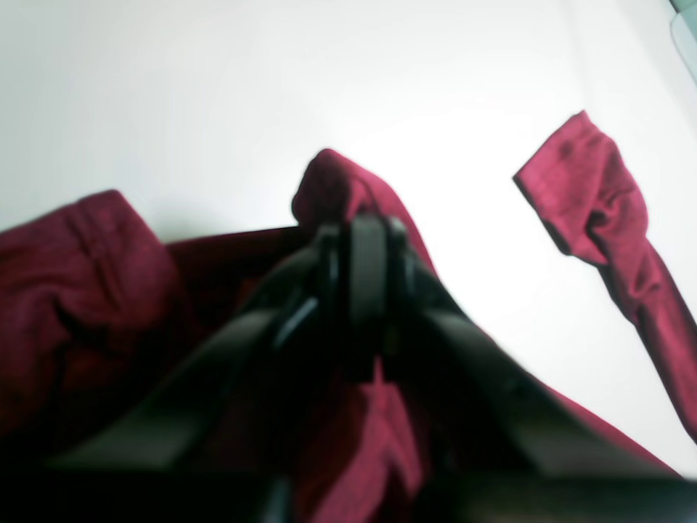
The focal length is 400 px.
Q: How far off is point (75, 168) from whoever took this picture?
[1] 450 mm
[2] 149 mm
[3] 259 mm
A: [2] 149 mm
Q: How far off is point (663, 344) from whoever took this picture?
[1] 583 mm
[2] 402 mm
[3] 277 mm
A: [3] 277 mm
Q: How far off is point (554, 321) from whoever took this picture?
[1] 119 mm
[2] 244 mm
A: [2] 244 mm
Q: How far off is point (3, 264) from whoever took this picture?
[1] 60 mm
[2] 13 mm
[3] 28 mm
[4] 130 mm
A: [4] 130 mm
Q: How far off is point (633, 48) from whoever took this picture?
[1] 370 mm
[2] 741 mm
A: [1] 370 mm
